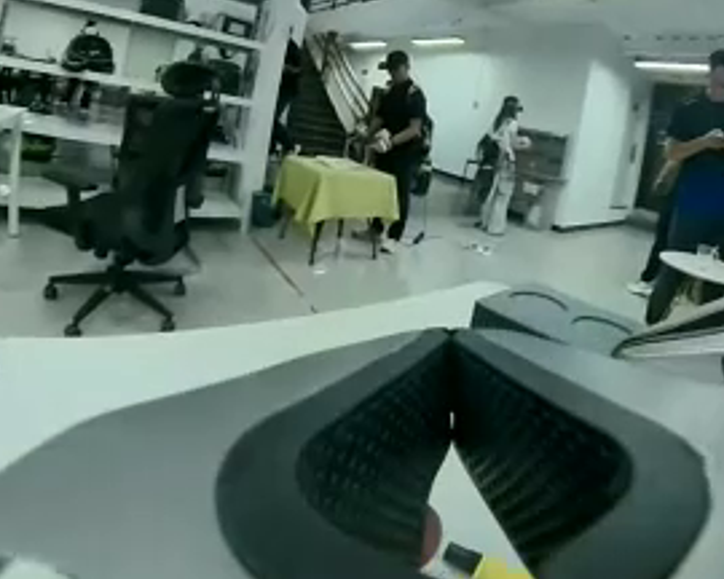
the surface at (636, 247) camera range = 15 feet
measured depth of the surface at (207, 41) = 9 feet
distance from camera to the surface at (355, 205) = 9 feet
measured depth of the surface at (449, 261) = 11 feet
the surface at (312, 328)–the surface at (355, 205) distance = 8 feet
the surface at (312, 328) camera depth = 2 feet
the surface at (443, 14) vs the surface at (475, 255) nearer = the surface at (475, 255)
